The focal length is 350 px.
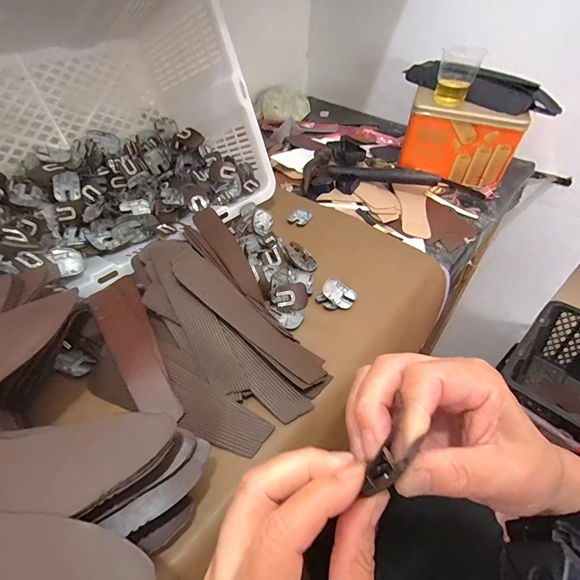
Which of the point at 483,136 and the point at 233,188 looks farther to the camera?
the point at 483,136

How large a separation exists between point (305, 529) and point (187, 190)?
0.45m

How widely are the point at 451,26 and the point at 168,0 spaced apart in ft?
2.41

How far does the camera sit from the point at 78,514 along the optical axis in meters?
0.19

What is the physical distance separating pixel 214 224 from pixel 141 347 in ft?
0.60

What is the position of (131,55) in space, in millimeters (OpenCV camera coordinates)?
(-240, -356, 530)

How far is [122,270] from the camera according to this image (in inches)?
15.24

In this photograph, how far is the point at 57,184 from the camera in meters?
0.45

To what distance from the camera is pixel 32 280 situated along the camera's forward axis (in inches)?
12.33

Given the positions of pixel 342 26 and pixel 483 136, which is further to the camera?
pixel 342 26

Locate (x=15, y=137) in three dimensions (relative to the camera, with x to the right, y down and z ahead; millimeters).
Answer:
(-353, -196, 449)

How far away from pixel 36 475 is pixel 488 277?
1107 mm

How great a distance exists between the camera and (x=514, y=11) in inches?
28.31

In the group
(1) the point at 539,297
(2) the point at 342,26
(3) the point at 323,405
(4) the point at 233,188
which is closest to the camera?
(3) the point at 323,405

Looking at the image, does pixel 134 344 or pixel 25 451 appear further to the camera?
pixel 134 344

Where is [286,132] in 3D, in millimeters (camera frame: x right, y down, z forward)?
(-7, -319, 706)

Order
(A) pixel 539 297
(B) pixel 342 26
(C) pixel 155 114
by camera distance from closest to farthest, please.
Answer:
(C) pixel 155 114, (B) pixel 342 26, (A) pixel 539 297

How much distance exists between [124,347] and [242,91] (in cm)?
36.0

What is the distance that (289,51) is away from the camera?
950mm

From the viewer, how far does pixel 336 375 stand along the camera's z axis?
34.2 cm

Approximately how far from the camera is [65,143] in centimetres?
48.6

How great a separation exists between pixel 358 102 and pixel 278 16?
29.9 cm

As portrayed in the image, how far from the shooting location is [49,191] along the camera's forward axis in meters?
0.45
